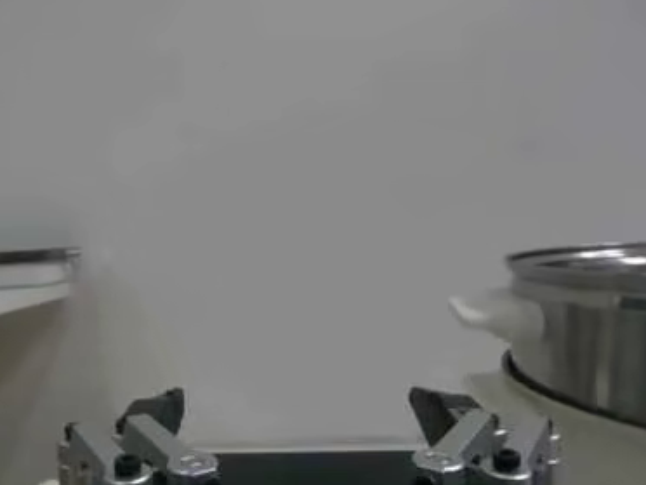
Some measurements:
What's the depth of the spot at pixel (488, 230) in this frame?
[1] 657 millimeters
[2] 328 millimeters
[1]

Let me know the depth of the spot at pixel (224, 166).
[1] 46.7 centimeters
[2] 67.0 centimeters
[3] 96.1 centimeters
[2]

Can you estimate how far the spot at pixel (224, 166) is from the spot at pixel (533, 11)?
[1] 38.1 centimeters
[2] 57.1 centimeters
[1]

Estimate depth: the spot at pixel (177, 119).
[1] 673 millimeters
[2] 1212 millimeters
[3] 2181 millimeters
[1]

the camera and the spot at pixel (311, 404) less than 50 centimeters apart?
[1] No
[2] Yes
[1]

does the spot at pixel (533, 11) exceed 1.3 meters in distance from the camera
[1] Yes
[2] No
[2]

